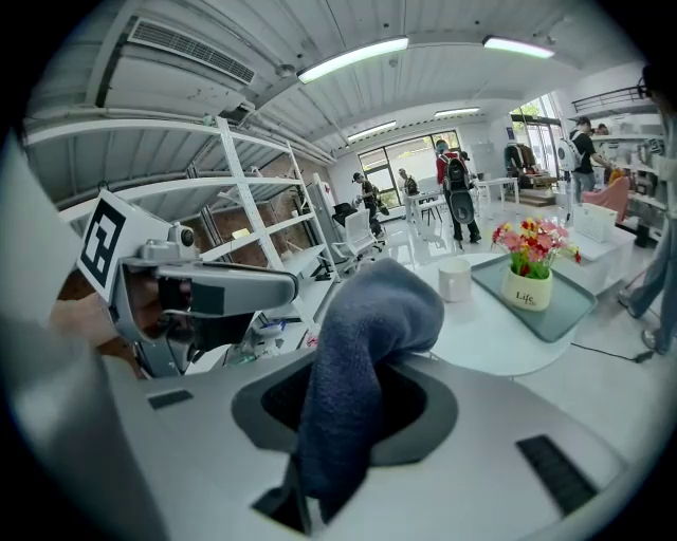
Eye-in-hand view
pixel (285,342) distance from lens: 46in.
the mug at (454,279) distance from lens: 13in.
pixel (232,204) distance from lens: 57in.
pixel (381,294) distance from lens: 3in.
